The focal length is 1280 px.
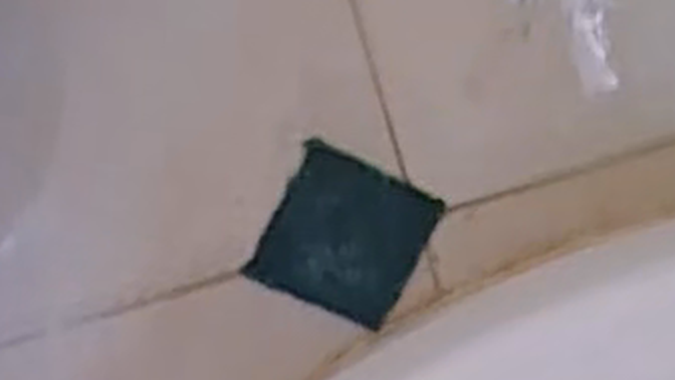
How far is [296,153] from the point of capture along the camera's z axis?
656mm

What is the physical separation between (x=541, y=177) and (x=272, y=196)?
0.459ft

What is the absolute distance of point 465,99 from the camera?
659mm

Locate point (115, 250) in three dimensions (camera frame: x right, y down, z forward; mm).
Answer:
(-111, 30, 666)

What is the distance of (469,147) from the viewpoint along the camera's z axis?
66.0cm

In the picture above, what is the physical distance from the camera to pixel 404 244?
66.0 centimetres

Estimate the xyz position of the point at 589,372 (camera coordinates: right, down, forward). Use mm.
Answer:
(55, 40, 277)

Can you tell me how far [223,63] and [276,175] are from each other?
62mm

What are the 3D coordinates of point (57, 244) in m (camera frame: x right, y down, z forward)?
(-0.140, 0.027, 0.668)

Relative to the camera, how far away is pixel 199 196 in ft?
2.173

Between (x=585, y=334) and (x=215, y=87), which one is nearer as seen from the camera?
(x=585, y=334)

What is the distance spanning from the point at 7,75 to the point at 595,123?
301mm

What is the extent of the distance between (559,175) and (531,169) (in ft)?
0.053

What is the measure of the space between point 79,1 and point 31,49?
3.4cm

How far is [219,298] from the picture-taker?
0.658 meters

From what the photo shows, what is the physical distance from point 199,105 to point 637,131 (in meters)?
0.229

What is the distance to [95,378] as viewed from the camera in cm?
66.3

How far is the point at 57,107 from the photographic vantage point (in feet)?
2.189

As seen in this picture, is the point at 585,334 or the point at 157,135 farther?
the point at 157,135

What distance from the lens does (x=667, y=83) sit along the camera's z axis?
671mm

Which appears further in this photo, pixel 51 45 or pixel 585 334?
pixel 51 45
